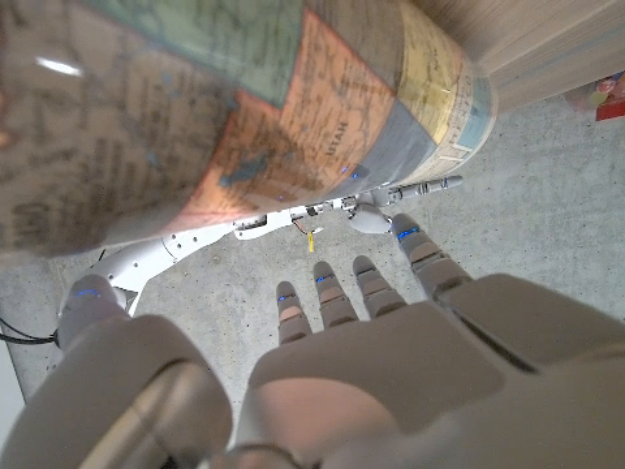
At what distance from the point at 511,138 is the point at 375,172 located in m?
0.984

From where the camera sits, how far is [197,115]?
0.208 feet

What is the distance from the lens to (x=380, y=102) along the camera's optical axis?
0.119 meters

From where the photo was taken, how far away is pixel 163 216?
0.074 metres

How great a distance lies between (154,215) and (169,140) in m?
0.020

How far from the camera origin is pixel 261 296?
924mm

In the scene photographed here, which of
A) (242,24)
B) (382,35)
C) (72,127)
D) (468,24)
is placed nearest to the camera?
(72,127)

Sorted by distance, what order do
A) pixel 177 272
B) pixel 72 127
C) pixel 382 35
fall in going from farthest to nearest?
pixel 177 272
pixel 382 35
pixel 72 127

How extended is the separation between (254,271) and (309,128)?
85.4 centimetres

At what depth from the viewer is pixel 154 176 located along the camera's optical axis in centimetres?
6.2

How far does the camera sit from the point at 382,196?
2.035ft

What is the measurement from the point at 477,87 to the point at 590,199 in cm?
103.7

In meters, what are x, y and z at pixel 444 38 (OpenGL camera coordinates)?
(0.076, 0.106, -0.189)

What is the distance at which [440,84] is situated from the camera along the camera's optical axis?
0.164 meters

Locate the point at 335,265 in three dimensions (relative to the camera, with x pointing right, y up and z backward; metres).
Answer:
(0.067, -0.092, -0.937)

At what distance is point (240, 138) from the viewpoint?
0.075 m

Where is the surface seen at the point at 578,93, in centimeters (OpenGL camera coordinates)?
(72.8, 35.7, -92.9)

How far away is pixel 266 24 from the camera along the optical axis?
0.073m

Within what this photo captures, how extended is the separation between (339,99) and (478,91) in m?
0.179

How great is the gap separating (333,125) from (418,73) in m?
0.064

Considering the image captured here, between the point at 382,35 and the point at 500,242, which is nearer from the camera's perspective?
the point at 382,35

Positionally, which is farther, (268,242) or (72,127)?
(268,242)

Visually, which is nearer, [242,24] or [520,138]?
[242,24]
